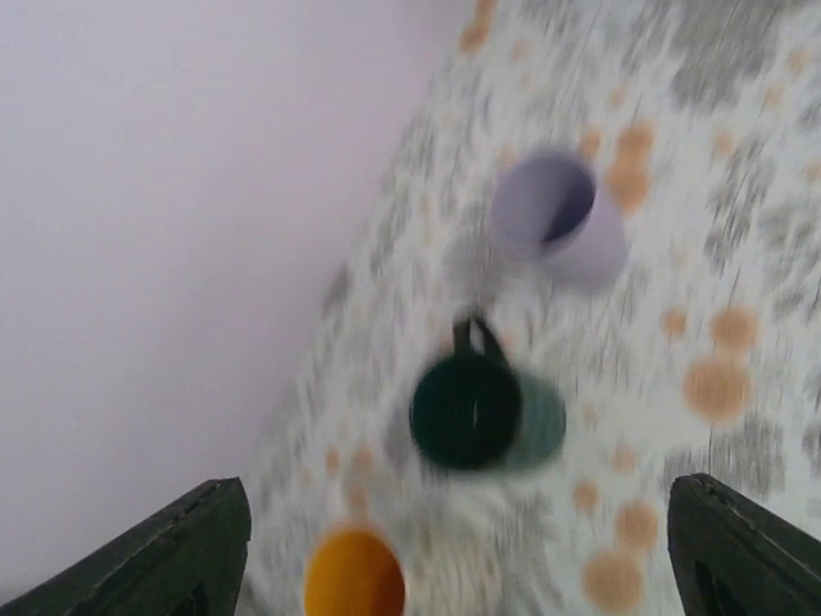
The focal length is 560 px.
> With respect to the dark green mug at (467, 398), does the lavender tumbler at (553, 217) appear down or up in the frame?
up
> In the wrist camera's frame, what's the left/right, up/down and forward/back translation from the cream mug at (403, 561) to the lavender tumbler at (553, 217)? In inches, please.
right: 4.2, then up: 8.5, then forward: 3.6
> gripper right or left of the dark green mug at (467, 398)?
left
